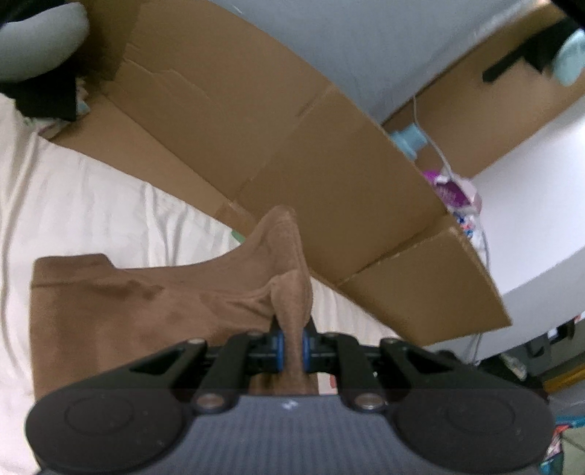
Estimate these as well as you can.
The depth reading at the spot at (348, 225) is 30.6 cm.
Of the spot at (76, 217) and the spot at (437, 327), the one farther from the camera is the spot at (437, 327).
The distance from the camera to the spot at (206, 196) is 35.0 cm.
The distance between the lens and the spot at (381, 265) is 31.1 cm.
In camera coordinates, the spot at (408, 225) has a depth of 27.4 cm.
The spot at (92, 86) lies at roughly 28.3 cm from the camera.
